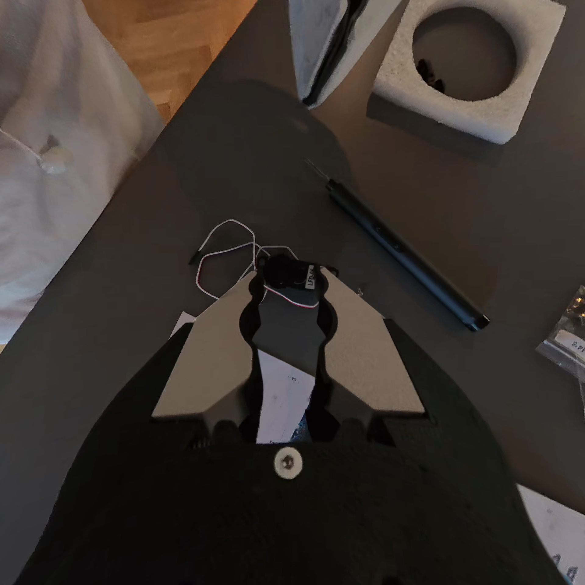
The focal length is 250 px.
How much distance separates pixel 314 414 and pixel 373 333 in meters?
0.132

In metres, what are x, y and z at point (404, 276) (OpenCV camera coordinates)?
(0.090, -0.013, 0.198)

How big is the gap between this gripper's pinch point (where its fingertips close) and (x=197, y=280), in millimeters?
89

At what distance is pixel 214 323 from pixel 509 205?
246 millimetres

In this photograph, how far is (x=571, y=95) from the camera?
0.667 feet

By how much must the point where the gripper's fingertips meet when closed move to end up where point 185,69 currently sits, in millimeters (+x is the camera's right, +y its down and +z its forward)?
(-579, -1192, 1174)

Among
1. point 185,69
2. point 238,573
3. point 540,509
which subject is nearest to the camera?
point 238,573

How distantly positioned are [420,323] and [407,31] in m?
0.231

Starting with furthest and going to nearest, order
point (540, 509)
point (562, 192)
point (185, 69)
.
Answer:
point (185, 69) > point (562, 192) > point (540, 509)

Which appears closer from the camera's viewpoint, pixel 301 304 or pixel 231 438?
pixel 231 438

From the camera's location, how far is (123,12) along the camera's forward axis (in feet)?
4.445

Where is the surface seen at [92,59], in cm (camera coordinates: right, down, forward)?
(-15.5, -18.1, 19.0)

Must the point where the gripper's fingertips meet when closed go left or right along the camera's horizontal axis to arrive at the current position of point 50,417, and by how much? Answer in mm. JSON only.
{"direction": "left", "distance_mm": 192}

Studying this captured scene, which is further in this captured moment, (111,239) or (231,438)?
(111,239)

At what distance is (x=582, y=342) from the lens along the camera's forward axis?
0.604ft

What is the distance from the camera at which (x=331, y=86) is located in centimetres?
10.1

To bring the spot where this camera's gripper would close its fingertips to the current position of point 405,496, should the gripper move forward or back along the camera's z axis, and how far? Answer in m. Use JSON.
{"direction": "back", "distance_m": 0.108}

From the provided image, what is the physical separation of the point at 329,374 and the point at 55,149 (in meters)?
0.240

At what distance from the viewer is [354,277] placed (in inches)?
7.82

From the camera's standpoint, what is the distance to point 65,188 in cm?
18.4

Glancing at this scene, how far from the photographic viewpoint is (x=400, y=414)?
0.207 ft

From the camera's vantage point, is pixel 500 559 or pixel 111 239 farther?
pixel 111 239

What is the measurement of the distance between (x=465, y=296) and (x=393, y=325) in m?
0.128

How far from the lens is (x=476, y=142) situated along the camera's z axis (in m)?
0.203

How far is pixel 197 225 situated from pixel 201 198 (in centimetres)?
2.2

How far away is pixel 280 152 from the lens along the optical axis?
0.675ft

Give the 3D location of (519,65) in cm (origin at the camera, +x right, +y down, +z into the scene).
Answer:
(18.3, -18.3, 19.8)
